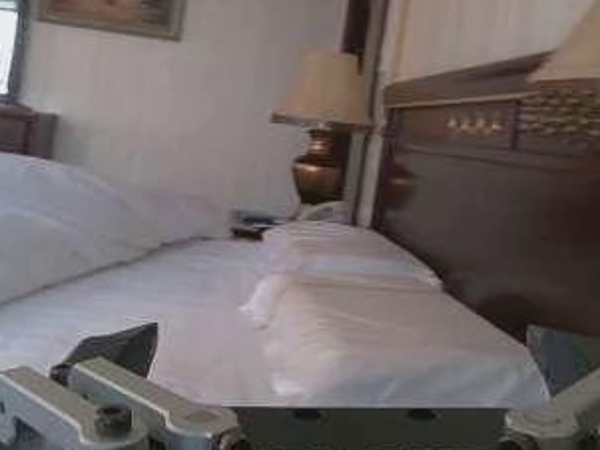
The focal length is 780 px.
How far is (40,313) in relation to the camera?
146.1cm

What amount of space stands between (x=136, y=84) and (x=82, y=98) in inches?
12.27

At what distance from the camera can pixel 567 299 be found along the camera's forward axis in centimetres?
133.6

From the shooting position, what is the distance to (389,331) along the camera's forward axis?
1236 mm

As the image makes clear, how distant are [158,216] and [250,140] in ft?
8.00

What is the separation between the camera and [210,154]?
4514 mm

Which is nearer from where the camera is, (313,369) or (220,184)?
(313,369)

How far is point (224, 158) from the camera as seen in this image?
4.53 metres

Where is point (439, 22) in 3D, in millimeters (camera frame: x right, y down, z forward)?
(449, -651, 2464)

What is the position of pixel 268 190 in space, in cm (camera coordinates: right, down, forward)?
(-18.5, -20.9, 457.7)

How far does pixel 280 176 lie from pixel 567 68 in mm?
4023

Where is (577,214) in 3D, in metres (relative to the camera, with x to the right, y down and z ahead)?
(0.471, -0.020, 1.325)

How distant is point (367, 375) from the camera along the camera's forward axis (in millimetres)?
1094

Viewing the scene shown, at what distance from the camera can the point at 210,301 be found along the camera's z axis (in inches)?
69.38

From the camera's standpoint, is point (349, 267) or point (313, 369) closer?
point (313, 369)

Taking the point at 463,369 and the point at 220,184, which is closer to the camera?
the point at 463,369

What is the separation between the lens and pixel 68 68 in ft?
14.32

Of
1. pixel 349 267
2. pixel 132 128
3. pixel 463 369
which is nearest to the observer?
pixel 463 369

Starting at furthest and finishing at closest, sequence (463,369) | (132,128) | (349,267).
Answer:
1. (132,128)
2. (349,267)
3. (463,369)

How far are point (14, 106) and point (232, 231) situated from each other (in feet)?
6.22

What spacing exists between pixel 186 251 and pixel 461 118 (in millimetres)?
897

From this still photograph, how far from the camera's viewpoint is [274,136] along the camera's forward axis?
4.53 m

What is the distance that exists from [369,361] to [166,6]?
366.7 cm
